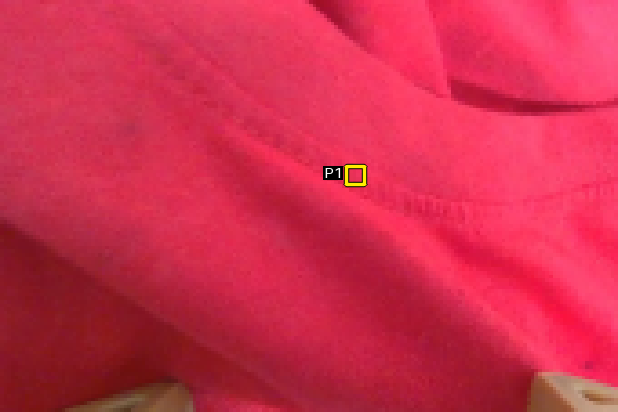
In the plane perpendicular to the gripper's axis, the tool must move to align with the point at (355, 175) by 0.000 m right and 0.040 m up.
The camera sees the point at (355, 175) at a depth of 0.090 m.
